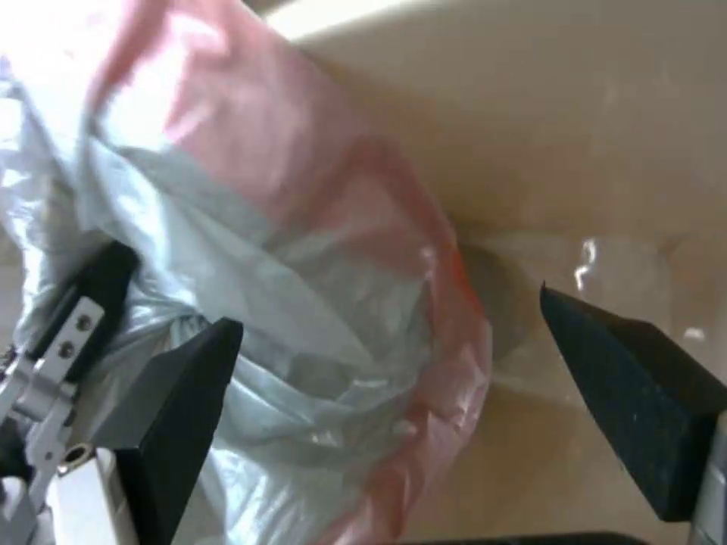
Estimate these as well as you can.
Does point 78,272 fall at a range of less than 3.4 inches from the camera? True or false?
false
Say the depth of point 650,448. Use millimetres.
That's 80 millimetres.
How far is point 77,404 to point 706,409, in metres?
The distance is about 0.22 metres.
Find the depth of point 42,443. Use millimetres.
Its depth is about 148 millimetres.
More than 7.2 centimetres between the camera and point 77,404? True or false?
true
